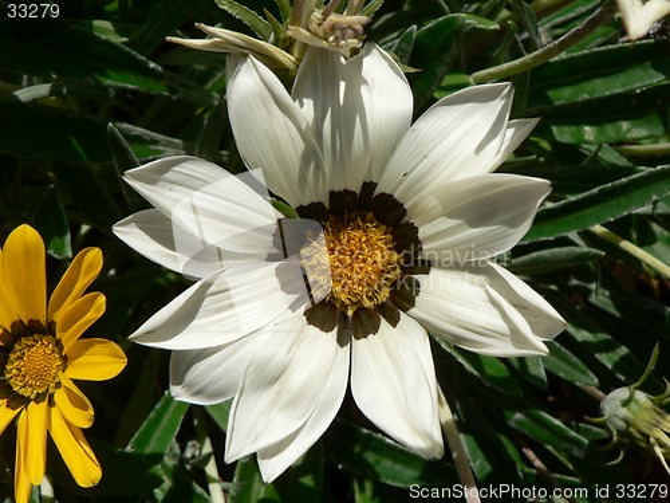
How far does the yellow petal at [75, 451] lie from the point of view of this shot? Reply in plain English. 243 millimetres.
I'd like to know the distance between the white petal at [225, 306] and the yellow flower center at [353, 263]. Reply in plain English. About 36 millimetres, straight-line.
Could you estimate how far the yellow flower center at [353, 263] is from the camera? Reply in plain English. About 261 millimetres from the camera.
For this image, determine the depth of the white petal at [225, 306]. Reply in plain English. I'd say 238 millimetres.
